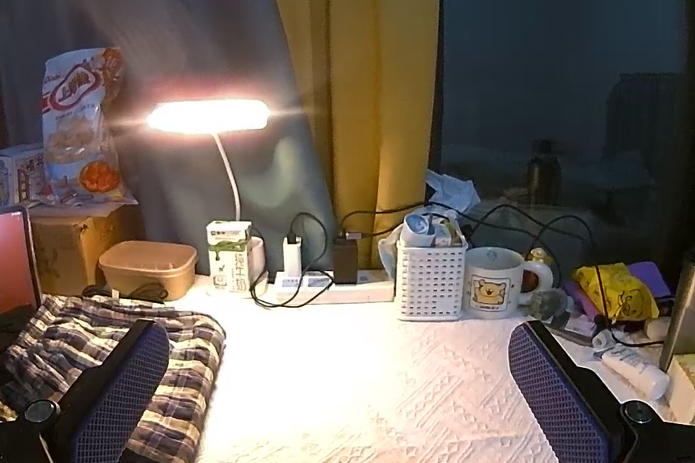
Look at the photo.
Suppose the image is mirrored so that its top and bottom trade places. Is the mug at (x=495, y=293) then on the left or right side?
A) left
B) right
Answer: B
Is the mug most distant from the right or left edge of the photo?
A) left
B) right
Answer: A
